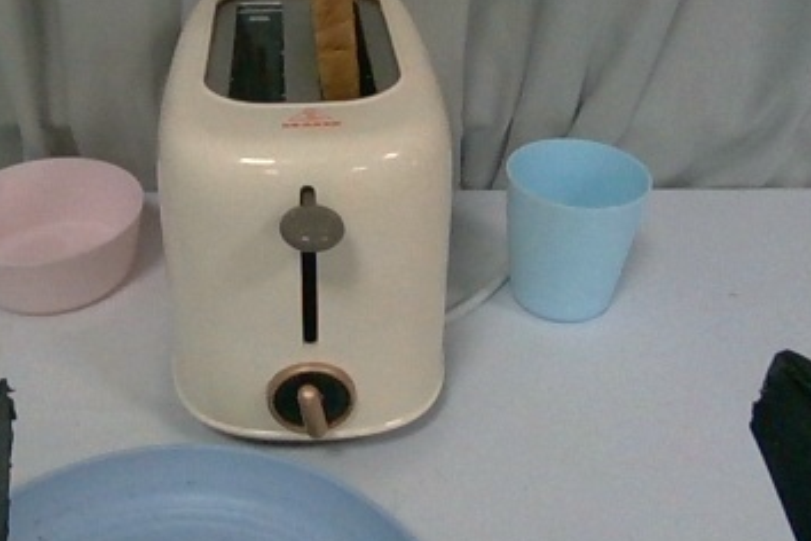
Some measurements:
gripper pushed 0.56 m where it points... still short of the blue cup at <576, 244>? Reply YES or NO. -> NO
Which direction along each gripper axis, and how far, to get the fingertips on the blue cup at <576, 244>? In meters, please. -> right: 0.147 m; down: 0.195 m; forward: 0.316 m
